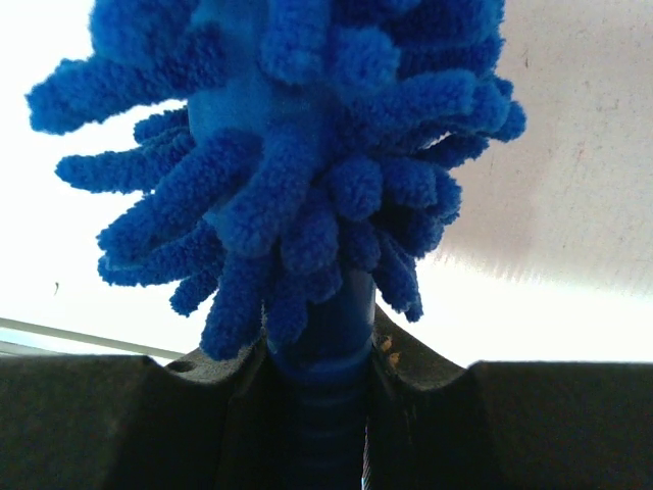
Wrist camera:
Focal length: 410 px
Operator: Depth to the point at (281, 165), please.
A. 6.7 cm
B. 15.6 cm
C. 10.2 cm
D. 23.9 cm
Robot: A
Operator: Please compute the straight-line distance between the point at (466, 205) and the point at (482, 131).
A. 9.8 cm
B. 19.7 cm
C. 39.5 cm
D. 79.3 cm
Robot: A
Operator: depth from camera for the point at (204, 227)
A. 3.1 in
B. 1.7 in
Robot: A
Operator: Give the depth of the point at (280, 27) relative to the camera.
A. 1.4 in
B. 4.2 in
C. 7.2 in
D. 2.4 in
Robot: D
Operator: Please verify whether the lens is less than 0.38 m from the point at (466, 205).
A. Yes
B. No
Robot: A
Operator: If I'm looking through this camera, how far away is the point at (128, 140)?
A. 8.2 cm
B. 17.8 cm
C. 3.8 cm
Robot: B
